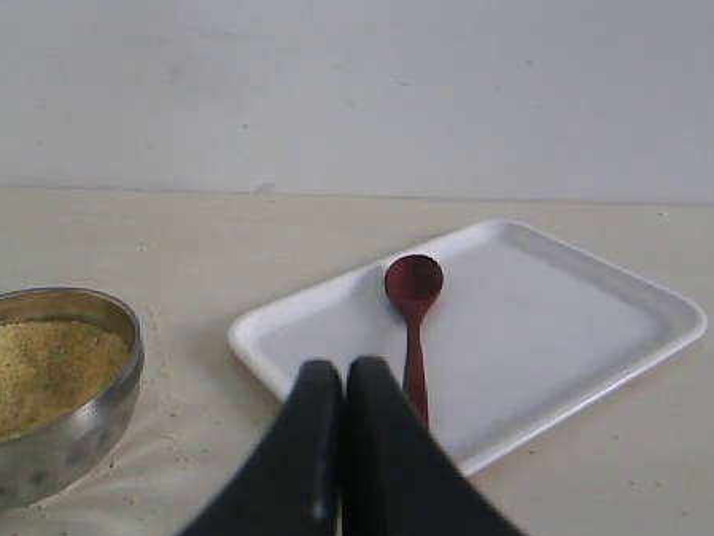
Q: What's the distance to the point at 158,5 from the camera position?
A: about 65.1 centimeters
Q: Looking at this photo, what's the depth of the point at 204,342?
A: about 52.1 centimeters
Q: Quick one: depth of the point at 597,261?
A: about 56.4 centimeters
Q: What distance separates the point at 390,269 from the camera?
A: about 55.1 centimeters
